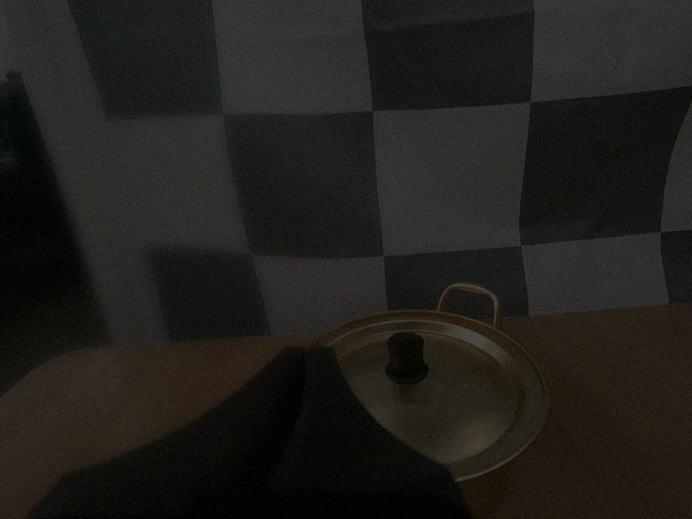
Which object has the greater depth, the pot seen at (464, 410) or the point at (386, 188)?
the point at (386, 188)
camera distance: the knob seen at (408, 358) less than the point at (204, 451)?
No.
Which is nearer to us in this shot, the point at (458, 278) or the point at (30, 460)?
The point at (30, 460) is nearer.
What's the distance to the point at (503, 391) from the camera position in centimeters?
That's 26.1cm.
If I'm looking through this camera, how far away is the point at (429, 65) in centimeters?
That's 41.0cm.
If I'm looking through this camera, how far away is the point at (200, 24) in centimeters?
41.7cm.
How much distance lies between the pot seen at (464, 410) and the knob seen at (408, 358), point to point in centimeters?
They're about 4.5cm apart.
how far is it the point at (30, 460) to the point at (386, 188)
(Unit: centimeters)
About 39.7cm apart.
